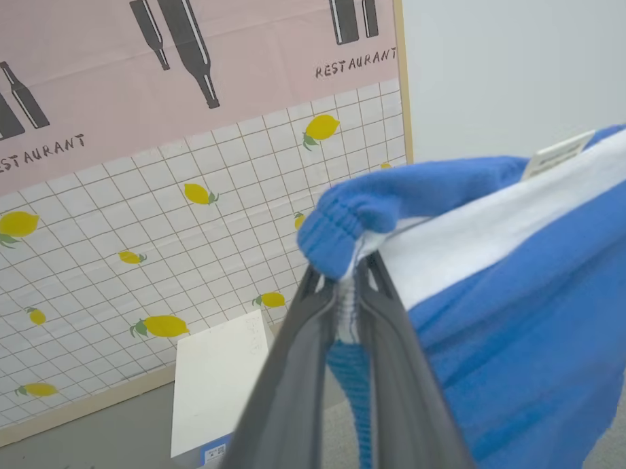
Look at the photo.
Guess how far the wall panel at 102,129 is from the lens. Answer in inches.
23.0 inches.
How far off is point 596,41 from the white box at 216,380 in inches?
59.7 inches.
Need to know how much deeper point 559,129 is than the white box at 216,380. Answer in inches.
15.0 inches.
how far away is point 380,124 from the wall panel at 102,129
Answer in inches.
21.1 inches.
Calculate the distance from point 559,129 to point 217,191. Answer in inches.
48.1 inches.
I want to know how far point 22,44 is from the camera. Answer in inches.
19.3 inches.
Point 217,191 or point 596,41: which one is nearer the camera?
Point 217,191.
